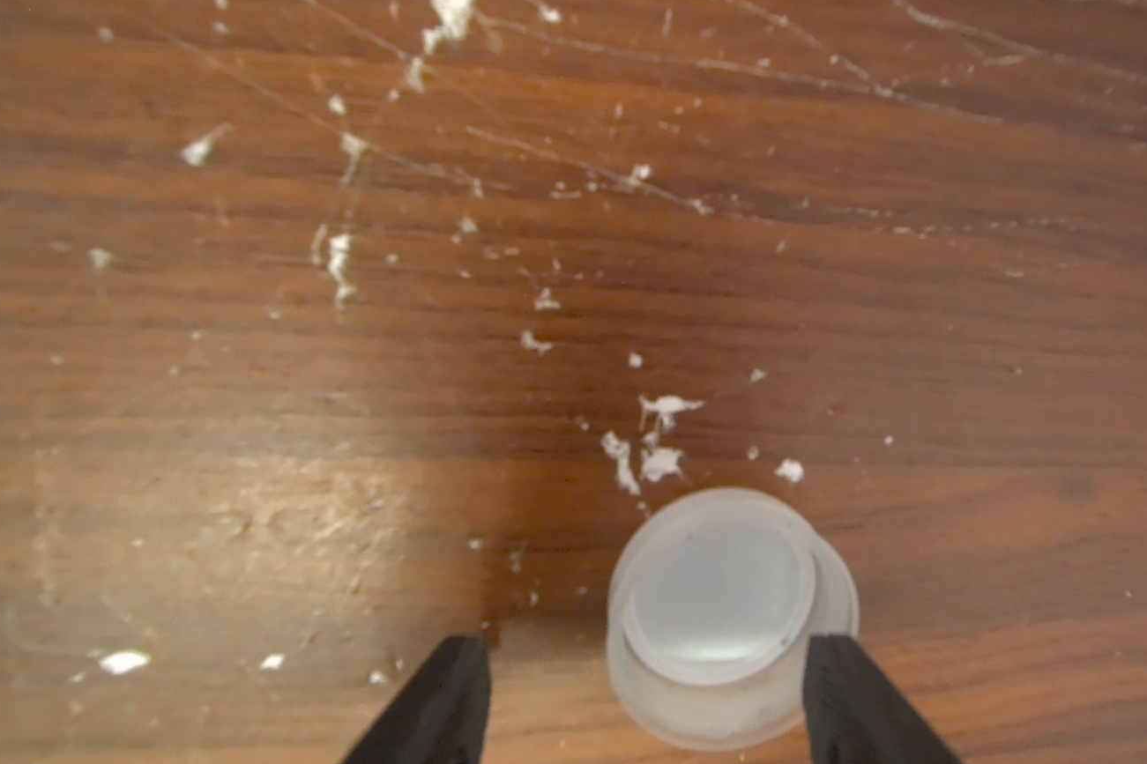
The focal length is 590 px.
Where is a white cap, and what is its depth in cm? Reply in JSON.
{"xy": [731, 579], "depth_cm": 10.7}
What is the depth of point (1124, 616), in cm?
12.8
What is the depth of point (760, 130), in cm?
9.5
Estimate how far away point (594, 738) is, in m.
0.11
